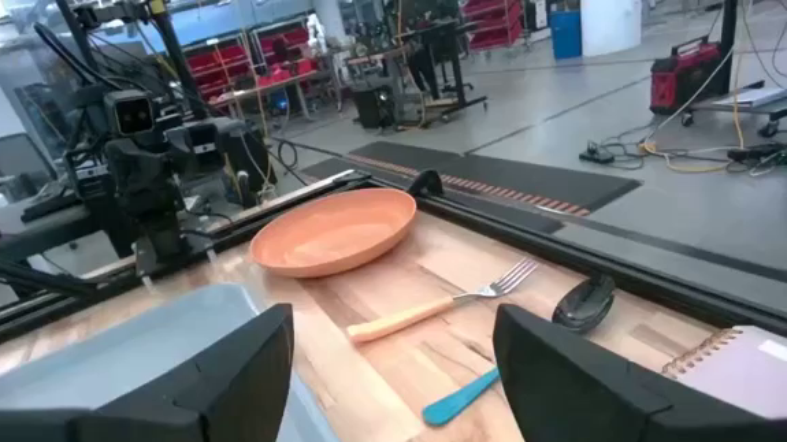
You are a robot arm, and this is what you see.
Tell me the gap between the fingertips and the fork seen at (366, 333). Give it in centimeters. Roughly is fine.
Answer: about 33 centimeters
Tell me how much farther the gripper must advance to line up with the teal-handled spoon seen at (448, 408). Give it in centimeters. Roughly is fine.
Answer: about 18 centimeters
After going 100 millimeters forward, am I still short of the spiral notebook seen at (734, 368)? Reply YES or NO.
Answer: YES
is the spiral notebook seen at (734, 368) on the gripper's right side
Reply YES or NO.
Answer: YES
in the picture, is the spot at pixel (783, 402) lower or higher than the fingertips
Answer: lower
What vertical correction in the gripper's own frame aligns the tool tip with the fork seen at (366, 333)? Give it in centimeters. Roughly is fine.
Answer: down by 17 centimeters
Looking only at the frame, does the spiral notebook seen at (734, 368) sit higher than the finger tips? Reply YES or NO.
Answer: NO
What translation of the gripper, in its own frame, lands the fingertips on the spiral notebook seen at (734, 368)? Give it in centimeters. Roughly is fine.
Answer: right by 24 centimeters, down by 12 centimeters, forward by 15 centimeters
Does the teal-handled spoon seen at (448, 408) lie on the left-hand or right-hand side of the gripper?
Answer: right
